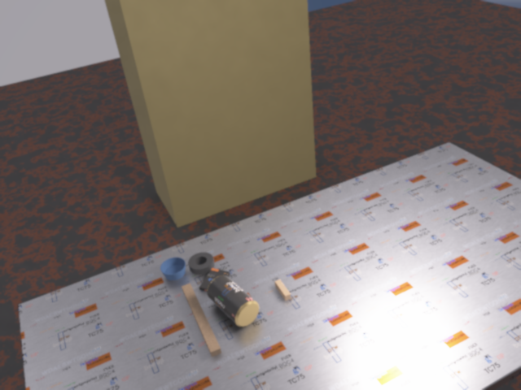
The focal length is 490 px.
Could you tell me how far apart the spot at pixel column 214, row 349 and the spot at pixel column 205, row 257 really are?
0.299 metres.
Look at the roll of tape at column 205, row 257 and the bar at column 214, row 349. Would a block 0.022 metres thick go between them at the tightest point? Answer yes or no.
Yes.
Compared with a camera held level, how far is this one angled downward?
34°.
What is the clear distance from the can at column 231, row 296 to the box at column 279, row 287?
0.073 metres.
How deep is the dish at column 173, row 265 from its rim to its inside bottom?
0.021 metres.
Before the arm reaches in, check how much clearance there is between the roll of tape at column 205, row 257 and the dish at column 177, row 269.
0.007 metres.
